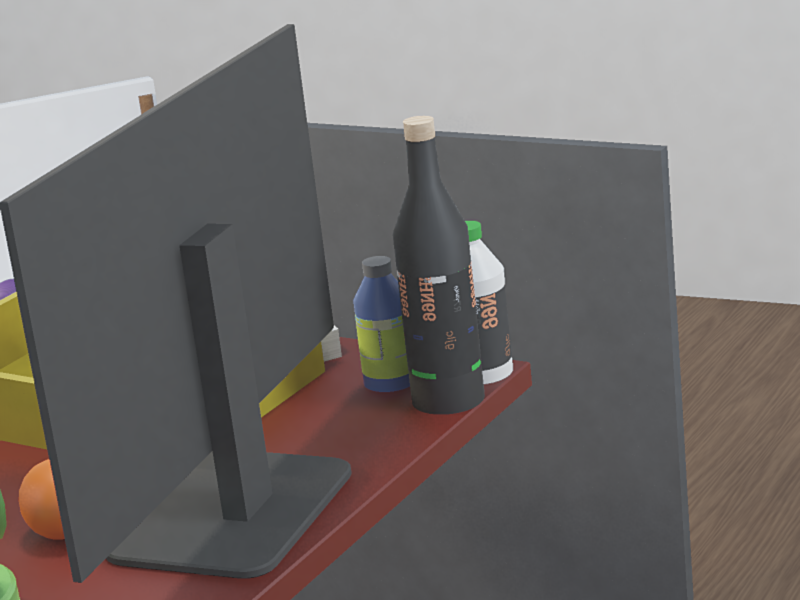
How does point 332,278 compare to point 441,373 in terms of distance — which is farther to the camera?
point 332,278

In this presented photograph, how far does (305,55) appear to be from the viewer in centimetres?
474.1

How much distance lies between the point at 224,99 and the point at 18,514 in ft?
1.484

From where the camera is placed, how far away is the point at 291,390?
199.4 cm

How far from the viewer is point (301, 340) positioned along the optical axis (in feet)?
6.152

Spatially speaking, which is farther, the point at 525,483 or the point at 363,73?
the point at 363,73

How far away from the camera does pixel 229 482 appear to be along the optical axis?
5.604 ft

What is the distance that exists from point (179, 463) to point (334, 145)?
905 millimetres

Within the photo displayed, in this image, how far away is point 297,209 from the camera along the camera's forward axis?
1.854 metres

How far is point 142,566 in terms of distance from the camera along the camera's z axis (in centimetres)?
167.4

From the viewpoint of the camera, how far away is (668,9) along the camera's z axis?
4.265 meters

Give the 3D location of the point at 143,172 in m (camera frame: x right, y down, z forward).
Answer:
(-0.215, -0.107, 1.569)

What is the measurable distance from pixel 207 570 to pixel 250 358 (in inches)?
7.76

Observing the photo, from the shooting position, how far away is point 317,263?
6.246 ft

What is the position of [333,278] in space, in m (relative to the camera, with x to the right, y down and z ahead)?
(-0.091, -0.029, 2.561)

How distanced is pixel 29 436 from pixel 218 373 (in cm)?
36.3

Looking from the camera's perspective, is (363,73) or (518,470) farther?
(363,73)
